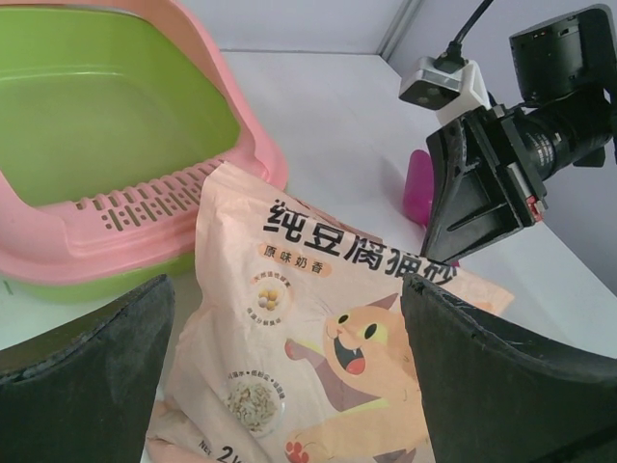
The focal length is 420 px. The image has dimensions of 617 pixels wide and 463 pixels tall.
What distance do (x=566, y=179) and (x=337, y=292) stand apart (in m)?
0.64

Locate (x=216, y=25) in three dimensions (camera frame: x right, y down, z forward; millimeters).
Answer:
(-154, -343, 682)

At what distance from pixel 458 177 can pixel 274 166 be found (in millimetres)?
164

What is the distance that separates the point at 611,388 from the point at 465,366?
45 mm

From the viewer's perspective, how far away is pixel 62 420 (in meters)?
0.07

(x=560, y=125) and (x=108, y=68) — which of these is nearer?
(x=560, y=125)

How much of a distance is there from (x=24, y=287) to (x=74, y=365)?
32.2 cm

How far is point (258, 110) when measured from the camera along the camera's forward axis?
62.2 cm

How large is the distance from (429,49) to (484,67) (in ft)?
0.43

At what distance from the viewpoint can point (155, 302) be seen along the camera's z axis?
12.7 centimetres

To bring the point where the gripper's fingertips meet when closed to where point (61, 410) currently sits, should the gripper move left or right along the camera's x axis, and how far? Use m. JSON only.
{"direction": "left", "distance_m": 0.038}

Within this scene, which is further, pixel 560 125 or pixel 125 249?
pixel 560 125

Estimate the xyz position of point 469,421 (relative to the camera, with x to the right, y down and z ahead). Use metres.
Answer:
(0.036, 0.043, 0.094)

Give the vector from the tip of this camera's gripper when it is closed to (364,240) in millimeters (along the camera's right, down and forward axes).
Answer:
(49, -12, 155)

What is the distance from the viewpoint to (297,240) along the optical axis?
0.30m

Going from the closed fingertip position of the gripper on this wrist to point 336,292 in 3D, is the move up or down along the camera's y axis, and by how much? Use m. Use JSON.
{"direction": "down", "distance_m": 0.028}

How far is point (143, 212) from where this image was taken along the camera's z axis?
12.28 inches

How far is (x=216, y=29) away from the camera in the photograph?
68.6 centimetres

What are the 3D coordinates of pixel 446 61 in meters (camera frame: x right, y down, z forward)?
(0.108, -0.133, 0.327)

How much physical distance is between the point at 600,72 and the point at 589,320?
1.398 feet

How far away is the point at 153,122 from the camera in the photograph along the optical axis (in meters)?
0.52

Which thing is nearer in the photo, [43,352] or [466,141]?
[43,352]

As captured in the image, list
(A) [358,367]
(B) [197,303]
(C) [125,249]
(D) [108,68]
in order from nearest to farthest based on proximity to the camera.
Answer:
(C) [125,249] → (A) [358,367] → (B) [197,303] → (D) [108,68]

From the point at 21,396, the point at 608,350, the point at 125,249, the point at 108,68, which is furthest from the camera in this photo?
the point at 608,350

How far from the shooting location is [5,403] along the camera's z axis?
0.195 ft

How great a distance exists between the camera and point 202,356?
0.974ft

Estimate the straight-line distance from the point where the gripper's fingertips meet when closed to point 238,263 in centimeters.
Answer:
15.2
